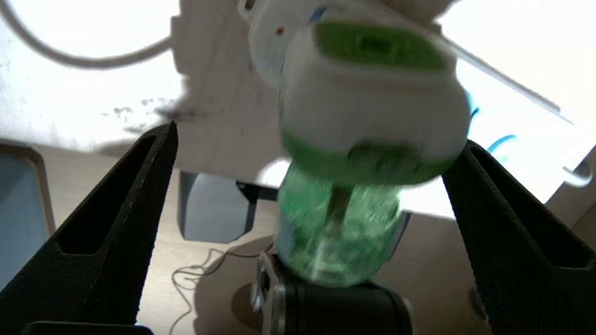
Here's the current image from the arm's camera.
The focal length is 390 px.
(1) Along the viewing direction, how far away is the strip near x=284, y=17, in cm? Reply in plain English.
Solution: Along the camera's viewing axis, the strip near x=284, y=17 is 16.0 cm out.
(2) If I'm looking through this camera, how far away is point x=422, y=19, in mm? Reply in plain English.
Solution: From the viewpoint of this photo, point x=422, y=19 is 189 mm away.
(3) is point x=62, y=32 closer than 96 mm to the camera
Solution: No
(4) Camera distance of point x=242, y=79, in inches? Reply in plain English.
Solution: Relative to the camera, point x=242, y=79 sits at a depth of 8.0 in.
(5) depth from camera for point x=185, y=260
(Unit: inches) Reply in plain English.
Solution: In this image, the depth of point x=185, y=260 is roughly 47.2 in.
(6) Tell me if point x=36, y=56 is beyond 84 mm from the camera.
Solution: Yes
